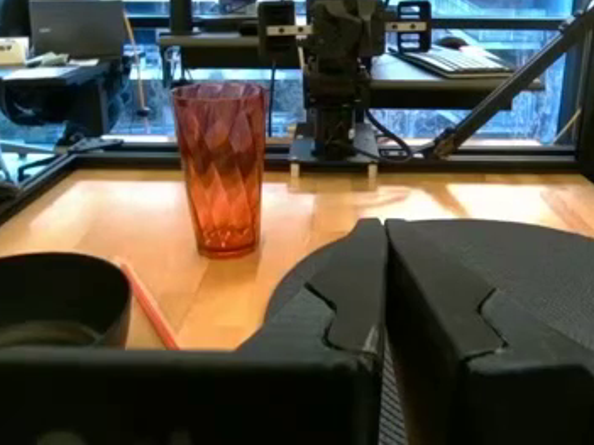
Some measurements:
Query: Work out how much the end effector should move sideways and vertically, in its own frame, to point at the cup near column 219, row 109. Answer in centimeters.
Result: Shift 10.9 cm to the left and 8.1 cm down.
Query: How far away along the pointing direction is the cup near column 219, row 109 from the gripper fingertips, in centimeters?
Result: Something like 37.4 cm.
